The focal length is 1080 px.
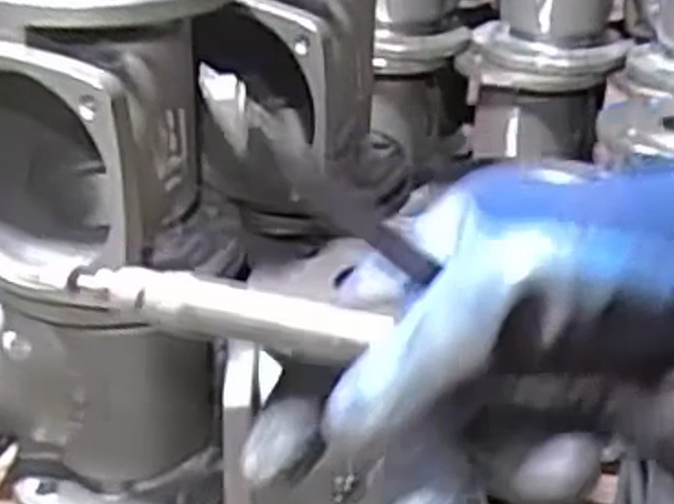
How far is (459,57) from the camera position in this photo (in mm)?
1249

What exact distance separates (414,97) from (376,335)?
1090mm

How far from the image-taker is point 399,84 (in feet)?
4.160

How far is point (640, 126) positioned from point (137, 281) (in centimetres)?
81.9

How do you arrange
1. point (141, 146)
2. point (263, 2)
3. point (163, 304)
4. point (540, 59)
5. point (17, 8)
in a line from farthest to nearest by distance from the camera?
point (540, 59) > point (263, 2) > point (141, 146) > point (17, 8) > point (163, 304)

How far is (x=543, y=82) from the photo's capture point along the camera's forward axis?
3.945ft

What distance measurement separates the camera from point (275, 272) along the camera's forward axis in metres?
0.770

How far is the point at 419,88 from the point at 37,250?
2.349 feet

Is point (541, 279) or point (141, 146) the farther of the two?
point (141, 146)

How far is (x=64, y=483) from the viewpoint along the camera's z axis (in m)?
0.832

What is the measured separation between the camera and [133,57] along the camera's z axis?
660mm

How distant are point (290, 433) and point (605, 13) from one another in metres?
1.159

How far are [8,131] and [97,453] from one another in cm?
25.0

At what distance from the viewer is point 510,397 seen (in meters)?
0.276

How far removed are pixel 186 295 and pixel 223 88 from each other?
6.9 cm

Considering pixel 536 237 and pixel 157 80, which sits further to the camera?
pixel 157 80

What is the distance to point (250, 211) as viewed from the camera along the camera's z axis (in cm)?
83.1

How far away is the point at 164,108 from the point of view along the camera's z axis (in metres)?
0.681

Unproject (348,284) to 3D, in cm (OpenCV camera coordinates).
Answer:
(0.9, 2.3, 77.7)

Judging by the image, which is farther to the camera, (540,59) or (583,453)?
(540,59)

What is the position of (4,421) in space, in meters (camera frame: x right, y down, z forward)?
(-0.241, 0.122, 0.802)

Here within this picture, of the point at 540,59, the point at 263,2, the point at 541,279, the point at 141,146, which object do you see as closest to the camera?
the point at 541,279

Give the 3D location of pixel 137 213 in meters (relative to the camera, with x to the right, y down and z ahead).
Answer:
(-0.123, -0.024, 0.675)
